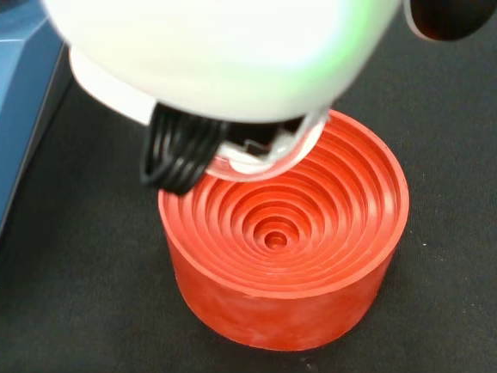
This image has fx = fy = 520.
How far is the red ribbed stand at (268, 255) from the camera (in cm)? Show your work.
Real size ≈ 9.8 cm
Edges: (183, 296), (407, 190)
Size in the image = √((407 − 183)² + (296 − 190)²) = 248 px
Depth = focal length × real size ÷ size in the image = 520 × 9.8 ÷ 248 = 20.5 cm
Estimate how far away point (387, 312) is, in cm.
22.0
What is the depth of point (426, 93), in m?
0.293
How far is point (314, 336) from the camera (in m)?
0.203
